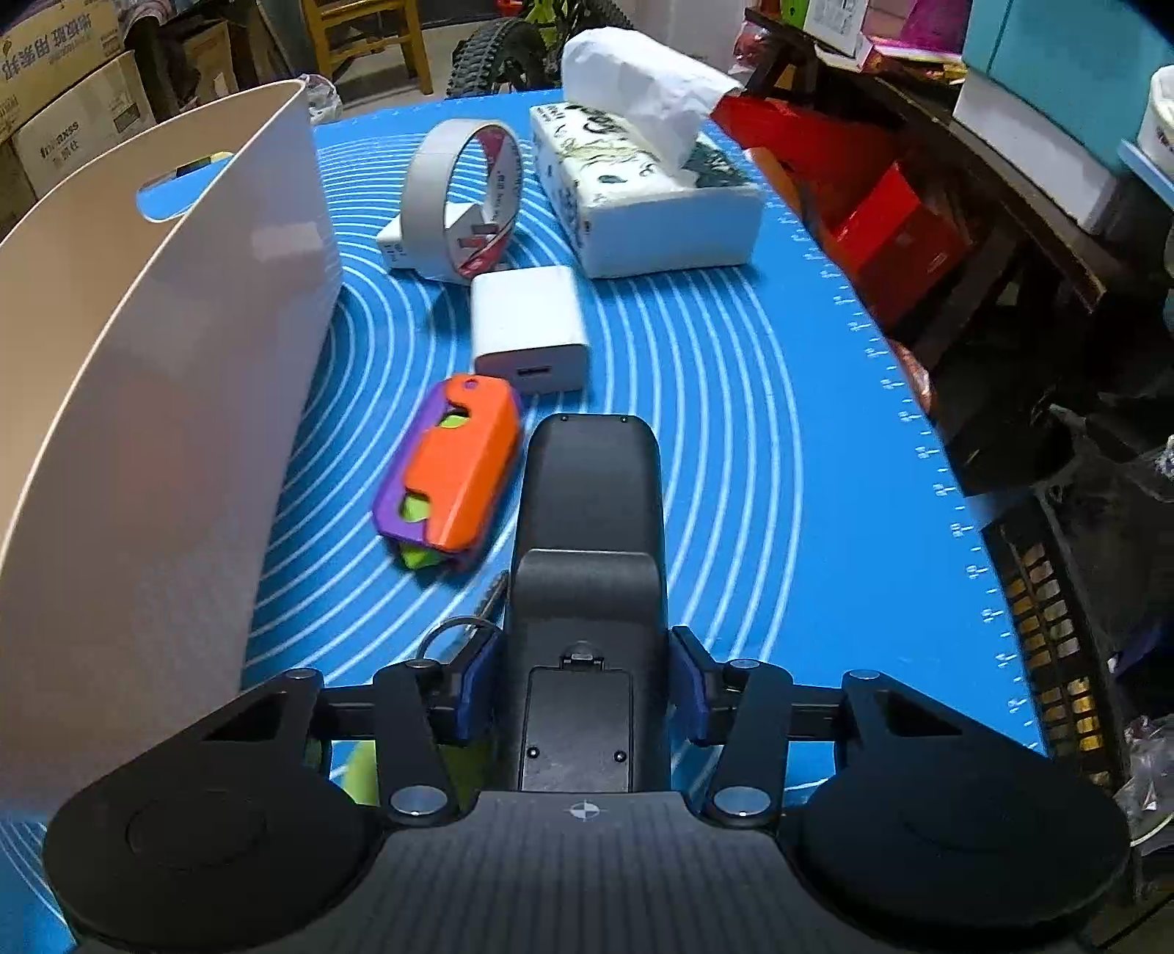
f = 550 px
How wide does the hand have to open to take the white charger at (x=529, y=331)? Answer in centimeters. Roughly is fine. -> ~4 centimeters.
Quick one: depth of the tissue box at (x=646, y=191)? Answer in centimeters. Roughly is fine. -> ~22 centimeters.
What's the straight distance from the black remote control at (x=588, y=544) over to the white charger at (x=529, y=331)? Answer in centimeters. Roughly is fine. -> ~11 centimeters.
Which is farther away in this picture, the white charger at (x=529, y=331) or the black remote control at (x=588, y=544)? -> The white charger.
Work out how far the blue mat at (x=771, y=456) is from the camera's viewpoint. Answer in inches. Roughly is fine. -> ~8 inches.
